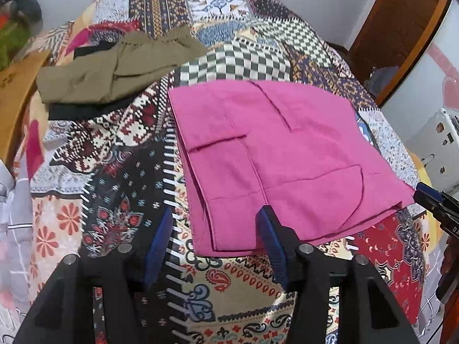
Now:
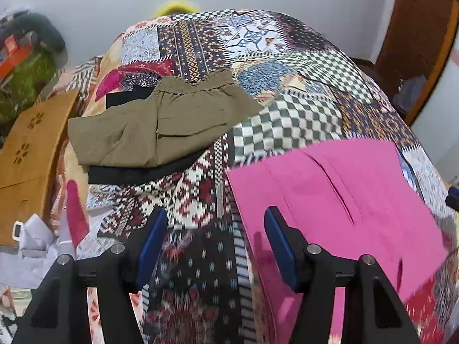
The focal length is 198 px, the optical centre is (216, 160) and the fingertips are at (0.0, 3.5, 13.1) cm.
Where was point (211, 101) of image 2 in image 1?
[167, 49]
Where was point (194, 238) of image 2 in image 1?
[132, 154]
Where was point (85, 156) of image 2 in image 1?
[48, 95]
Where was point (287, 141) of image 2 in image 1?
[230, 76]
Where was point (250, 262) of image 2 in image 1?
[177, 162]
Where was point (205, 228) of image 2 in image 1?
[143, 144]
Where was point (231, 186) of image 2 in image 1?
[171, 104]
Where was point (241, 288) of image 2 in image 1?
[165, 188]
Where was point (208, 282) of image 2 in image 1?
[138, 189]
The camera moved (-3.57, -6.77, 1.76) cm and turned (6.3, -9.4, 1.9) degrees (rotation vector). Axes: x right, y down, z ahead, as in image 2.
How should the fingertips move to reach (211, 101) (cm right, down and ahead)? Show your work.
Same point in image 1: (167, 49)
Lens distortion: too large to triangulate
Estimated depth ~ 34.8 cm
Right of the camera ~ -0.8 cm
Down from the camera ~ -10.8 cm
Offset = (right, down, depth) - fingertips = (-0.8, -10.8, 34.8) - (0.0, 3.5, 13.1) = (-0.8, -14.3, 21.7) cm
Would the fingertips close on that exact spot? no
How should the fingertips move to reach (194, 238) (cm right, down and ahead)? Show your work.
Same point in image 1: (132, 154)
Lens distortion: too large to triangulate
Estimated depth ~ 20.8 cm
Right of the camera ~ -2.5 cm
Down from the camera ~ 8.7 cm
Offset = (right, down, depth) - fingertips = (-2.5, 8.7, 20.8) - (0.0, 3.5, 13.1) = (-2.5, 5.2, 7.7) cm
Would the fingertips close on that exact spot? no
